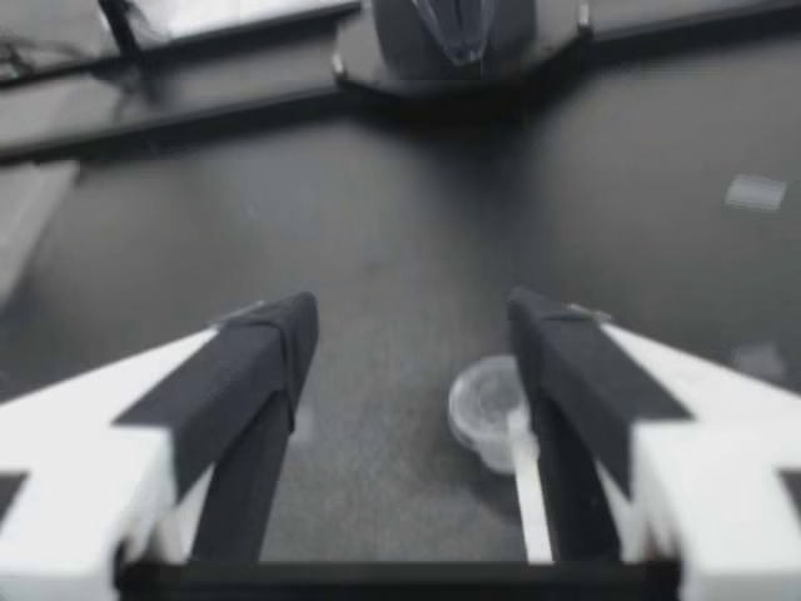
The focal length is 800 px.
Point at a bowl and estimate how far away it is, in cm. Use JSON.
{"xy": [487, 402], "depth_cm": 33.0}
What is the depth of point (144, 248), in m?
0.54
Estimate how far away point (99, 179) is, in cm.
63.7
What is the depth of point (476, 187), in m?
0.52
